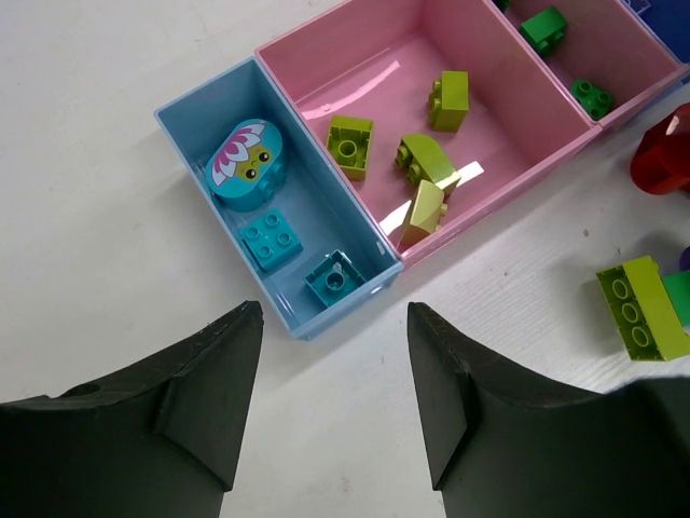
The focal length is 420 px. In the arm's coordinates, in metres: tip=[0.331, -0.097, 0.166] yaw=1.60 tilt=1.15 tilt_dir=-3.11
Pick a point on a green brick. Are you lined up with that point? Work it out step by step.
Green brick: at (650, 328)
Where the gripper would land if lowered straight down: (344, 344)
Error right in the picture: about 0.189 m
Error up in the picture: about 0.004 m
Picture right, in the arm's axes = (cos(yaw), sin(yaw)) = (cos(1.60), sin(1.60)) = (-0.029, 1.000)
Picture up, in the arm's axes = (-sin(yaw), cos(yaw)) = (-1.000, -0.029)
Move = error right * picture right + error up * picture up = 0.189 * (-0.029, 1.000) + 0.004 * (-1.000, -0.029) = (-0.009, 0.189) m
Goal = tip + move = (0.331, -0.097) + (-0.009, 0.189) = (0.322, 0.092) m
Distance to move = sqrt((-0.009)^2 + 0.189^2) = 0.189 m
Lined up (within 0.02 m)? 0.189 >= 0.02, so no
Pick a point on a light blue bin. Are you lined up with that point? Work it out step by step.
Light blue bin: at (327, 218)
Where the gripper would land if lowered straight down: (344, 344)
Error right in the picture: about -0.011 m
Error up in the picture: about 0.092 m
Picture right, in the arm's axes = (cos(yaw), sin(yaw)) = (cos(1.60), sin(1.60)) = (-0.029, 1.000)
Picture up, in the arm's axes = (-sin(yaw), cos(yaw)) = (-1.000, -0.029)
Move = error right * picture right + error up * picture up = -0.011 * (-0.029, 1.000) + 0.092 * (-1.000, -0.029) = (-0.092, -0.014) m
Goal = tip + move = (0.331, -0.097) + (-0.092, -0.014) = (0.239, -0.111) m
Distance to move = sqrt((-0.092)^2 + (-0.014)^2) = 0.093 m
Lined up (within 0.02 m)? 0.093 >= 0.02, so no
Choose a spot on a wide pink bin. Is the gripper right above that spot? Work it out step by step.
Wide pink bin: at (368, 59)
Where the gripper would land if lowered straight down: (344, 344)
Error right in the picture: about 0.022 m
Error up in the picture: about 0.224 m
Picture right, in the arm's axes = (cos(yaw), sin(yaw)) = (cos(1.60), sin(1.60)) = (-0.029, 1.000)
Picture up, in the arm's axes = (-sin(yaw), cos(yaw)) = (-1.000, -0.029)
Move = error right * picture right + error up * picture up = 0.022 * (-0.029, 1.000) + 0.224 * (-1.000, -0.029) = (-0.225, 0.016) m
Goal = tip + move = (0.331, -0.097) + (-0.225, 0.016) = (0.106, -0.081) m
Distance to move = sqrt((-0.225)^2 + 0.016^2) = 0.226 m
Lined up (within 0.02 m)? 0.226 >= 0.02, so no
